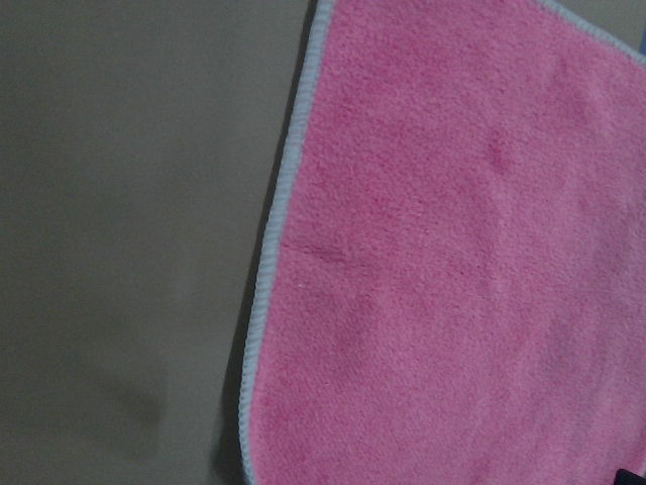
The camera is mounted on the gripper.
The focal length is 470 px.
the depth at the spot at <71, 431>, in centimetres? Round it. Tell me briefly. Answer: The spot at <71, 431> lies at roughly 15 centimetres from the camera.
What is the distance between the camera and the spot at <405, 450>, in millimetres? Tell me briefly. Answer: The spot at <405, 450> appears at a camera distance of 197 millimetres.
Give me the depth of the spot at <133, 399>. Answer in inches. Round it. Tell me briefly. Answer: In camera coordinates, the spot at <133, 399> has a depth of 6 inches.
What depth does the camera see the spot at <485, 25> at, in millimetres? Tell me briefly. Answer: From the viewpoint of this photo, the spot at <485, 25> is 192 millimetres away.
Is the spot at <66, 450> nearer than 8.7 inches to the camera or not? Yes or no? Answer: yes
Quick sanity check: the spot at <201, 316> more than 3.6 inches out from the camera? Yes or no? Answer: yes
